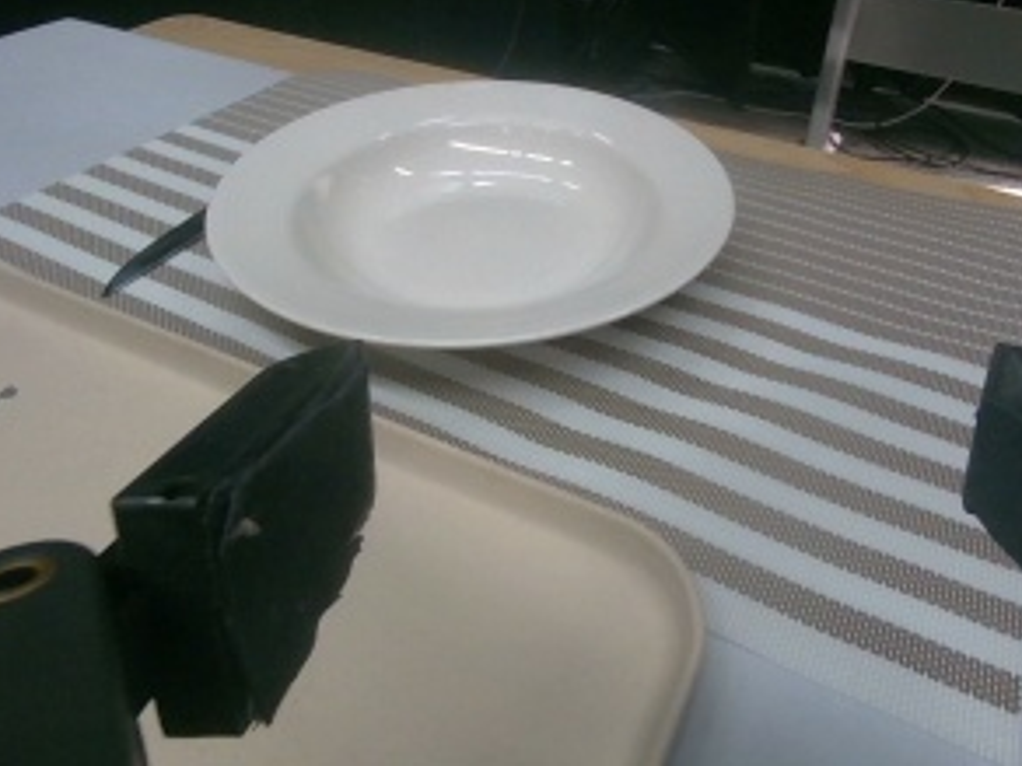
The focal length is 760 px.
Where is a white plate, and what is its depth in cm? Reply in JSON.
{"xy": [477, 215], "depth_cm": 35.2}
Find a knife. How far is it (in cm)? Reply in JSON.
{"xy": [183, 232], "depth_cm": 34.4}
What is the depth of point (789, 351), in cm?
29.5
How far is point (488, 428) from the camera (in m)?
0.260
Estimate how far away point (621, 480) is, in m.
0.245
